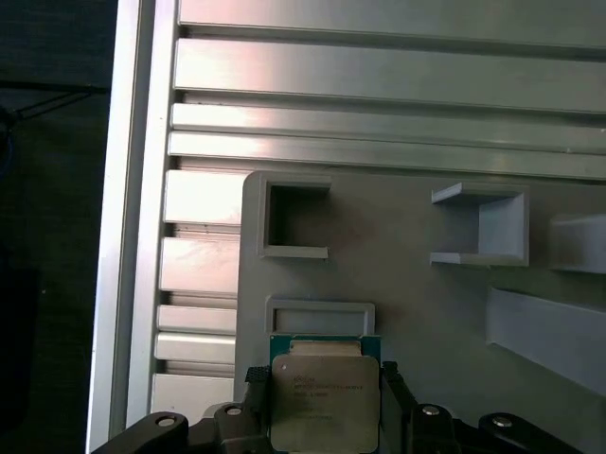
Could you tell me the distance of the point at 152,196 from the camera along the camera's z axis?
0.221 m

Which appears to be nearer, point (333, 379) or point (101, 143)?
point (333, 379)

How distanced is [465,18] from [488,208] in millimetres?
118

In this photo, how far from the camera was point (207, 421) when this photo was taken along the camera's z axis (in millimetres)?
115

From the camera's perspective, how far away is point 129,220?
8.74 inches

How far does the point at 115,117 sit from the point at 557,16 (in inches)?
10.68

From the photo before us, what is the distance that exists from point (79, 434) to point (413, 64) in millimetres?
1285

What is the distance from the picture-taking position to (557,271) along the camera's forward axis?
0.213 metres

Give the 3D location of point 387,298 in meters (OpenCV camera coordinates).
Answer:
(0.049, 0.038, 0.212)

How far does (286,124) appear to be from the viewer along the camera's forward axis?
0.223 meters

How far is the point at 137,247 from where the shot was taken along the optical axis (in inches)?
8.69

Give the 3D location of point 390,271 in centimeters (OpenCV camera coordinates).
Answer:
(5.0, 2.3, 21.2)

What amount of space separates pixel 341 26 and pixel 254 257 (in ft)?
0.484

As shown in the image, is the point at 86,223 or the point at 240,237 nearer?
the point at 240,237

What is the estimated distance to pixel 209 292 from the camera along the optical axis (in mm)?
220

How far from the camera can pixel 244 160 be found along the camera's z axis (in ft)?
0.734

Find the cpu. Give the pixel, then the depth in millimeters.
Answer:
(324, 402), 140 millimeters

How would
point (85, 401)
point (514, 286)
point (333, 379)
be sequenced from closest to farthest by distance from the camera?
1. point (333, 379)
2. point (514, 286)
3. point (85, 401)
